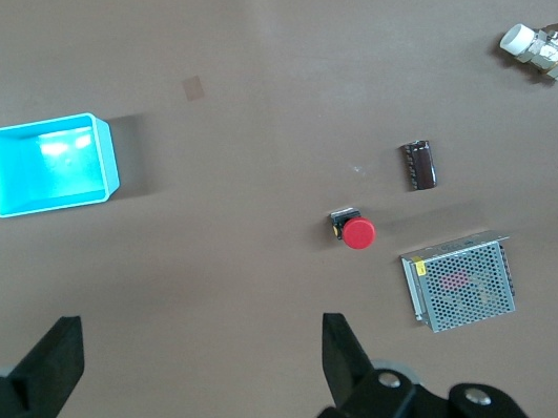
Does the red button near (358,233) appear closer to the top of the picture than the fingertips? yes
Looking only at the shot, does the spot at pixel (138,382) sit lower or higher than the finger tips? lower
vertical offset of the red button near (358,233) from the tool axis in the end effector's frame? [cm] 4.1 centimetres down
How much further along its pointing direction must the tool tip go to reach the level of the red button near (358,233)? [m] about 0.316 metres
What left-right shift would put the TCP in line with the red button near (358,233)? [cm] 16.2 centimetres to the right
